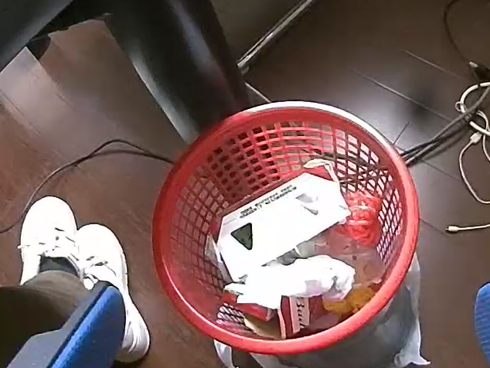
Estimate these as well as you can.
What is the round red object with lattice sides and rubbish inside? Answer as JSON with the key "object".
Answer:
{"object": "waste basket"}
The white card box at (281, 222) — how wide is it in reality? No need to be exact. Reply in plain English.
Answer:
5 cm or so.
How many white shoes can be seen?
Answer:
Two white shoes
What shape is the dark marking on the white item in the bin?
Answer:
A triangle
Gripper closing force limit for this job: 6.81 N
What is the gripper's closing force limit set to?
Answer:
6.81 N
